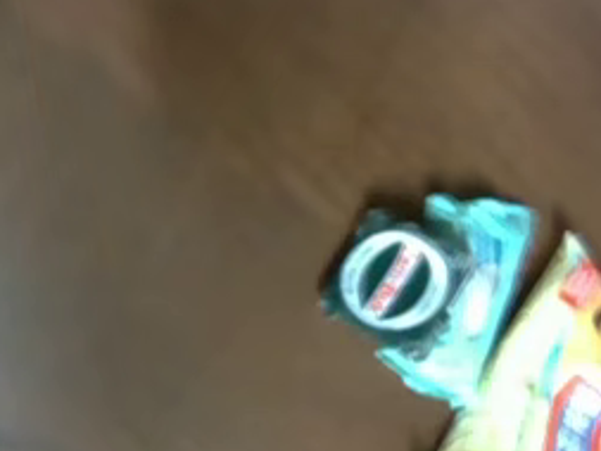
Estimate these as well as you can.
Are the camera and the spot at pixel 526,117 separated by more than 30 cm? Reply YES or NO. YES.
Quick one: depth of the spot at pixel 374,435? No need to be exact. About 47 cm.
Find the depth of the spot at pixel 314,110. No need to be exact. About 45 cm.
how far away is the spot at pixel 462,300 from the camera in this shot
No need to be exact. About 44 cm.
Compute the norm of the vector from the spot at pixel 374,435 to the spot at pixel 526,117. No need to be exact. About 21 cm.
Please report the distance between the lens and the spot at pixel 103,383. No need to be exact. About 41 cm.
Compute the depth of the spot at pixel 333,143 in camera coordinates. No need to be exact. About 46 cm.
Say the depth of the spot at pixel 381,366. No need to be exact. About 47 cm.
